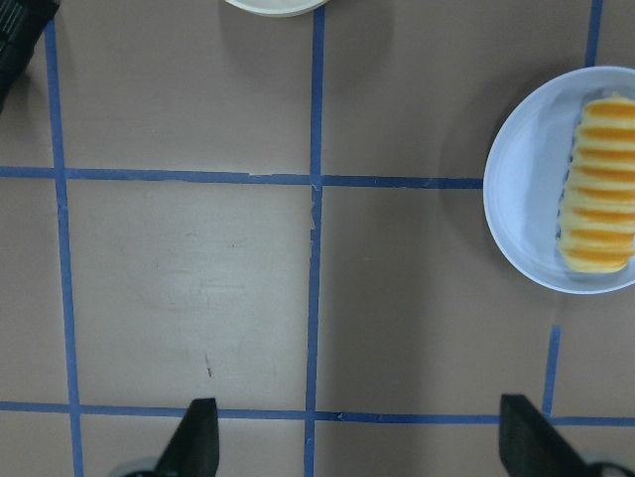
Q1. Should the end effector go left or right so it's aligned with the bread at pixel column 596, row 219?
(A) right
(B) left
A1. A

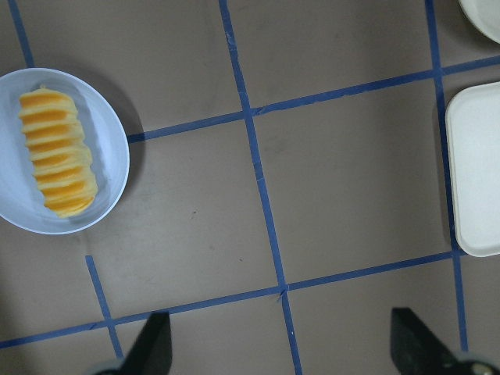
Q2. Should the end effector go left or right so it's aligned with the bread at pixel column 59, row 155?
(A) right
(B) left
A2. B

